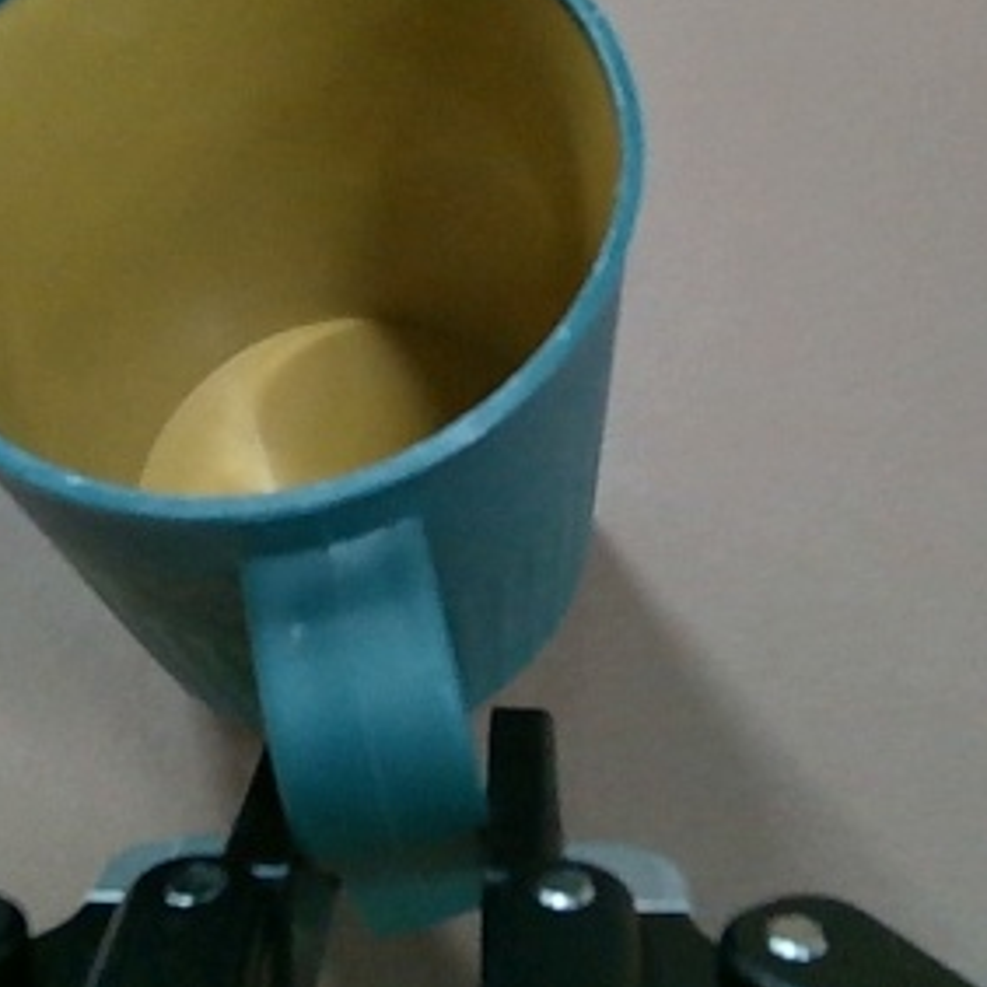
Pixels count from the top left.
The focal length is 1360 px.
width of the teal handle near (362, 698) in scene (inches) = 0.7
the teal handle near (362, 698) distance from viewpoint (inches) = 4.7
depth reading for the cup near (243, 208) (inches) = 7.9
